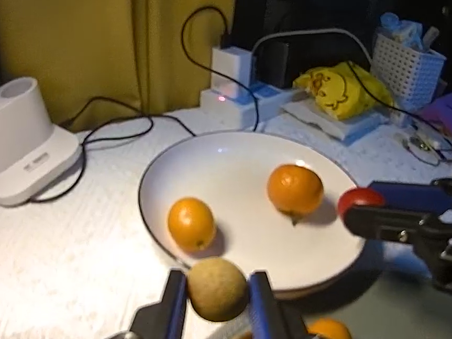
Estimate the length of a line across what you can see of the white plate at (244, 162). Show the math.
True size ≈ 17.3 cm
Edge pixels: (145, 170), (364, 247)
Size in pixels = √((364 − 145)² + (247 − 170)²) = 232 px
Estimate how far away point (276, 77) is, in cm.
39.8
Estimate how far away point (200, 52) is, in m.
0.350
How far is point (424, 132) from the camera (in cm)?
37.6
